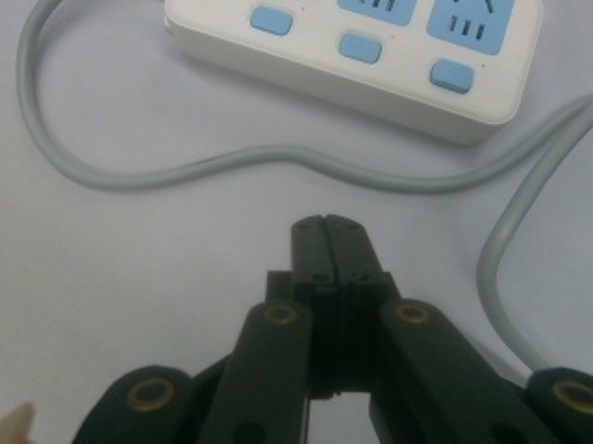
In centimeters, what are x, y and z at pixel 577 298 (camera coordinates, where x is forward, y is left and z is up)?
(19.4, -13.4, -3.7)

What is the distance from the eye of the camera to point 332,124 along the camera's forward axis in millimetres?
204

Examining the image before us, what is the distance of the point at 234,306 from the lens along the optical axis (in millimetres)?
190

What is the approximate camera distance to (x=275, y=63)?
0.607 feet

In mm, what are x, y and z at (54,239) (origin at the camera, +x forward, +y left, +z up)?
(192, 117, -9)

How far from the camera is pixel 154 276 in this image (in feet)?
0.63

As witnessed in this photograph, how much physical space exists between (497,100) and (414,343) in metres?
0.15

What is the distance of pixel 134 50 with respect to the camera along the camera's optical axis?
0.21 metres

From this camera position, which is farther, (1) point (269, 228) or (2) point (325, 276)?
(1) point (269, 228)

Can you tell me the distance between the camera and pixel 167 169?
0.20m

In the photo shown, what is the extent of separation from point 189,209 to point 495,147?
156mm

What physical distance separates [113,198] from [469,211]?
0.574 feet

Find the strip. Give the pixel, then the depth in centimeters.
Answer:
(378, 56), 17.9 centimeters

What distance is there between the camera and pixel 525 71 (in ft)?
0.59

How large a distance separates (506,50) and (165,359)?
0.21m

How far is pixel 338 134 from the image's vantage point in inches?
8.00

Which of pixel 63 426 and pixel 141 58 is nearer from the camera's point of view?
pixel 63 426

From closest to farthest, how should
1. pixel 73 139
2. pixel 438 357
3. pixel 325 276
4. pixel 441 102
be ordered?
pixel 438 357 < pixel 325 276 < pixel 441 102 < pixel 73 139
